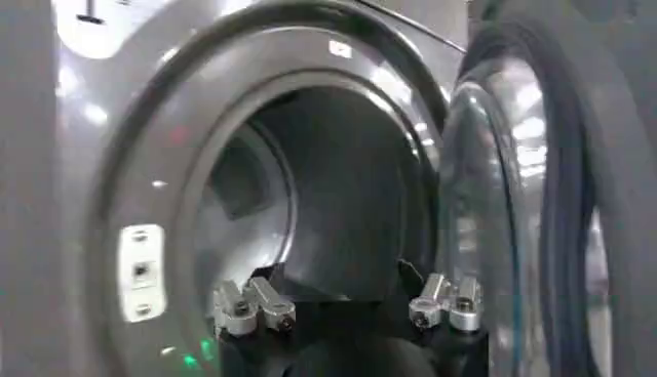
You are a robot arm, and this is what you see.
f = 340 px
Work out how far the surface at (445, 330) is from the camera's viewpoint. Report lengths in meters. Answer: 0.147 meters
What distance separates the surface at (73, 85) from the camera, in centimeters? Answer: 25.5 centimeters
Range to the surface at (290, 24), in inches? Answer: 14.7 inches
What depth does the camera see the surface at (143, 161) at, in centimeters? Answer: 29.3 centimeters
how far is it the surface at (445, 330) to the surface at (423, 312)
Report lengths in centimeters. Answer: 1.1 centimeters
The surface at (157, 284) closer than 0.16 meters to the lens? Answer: no
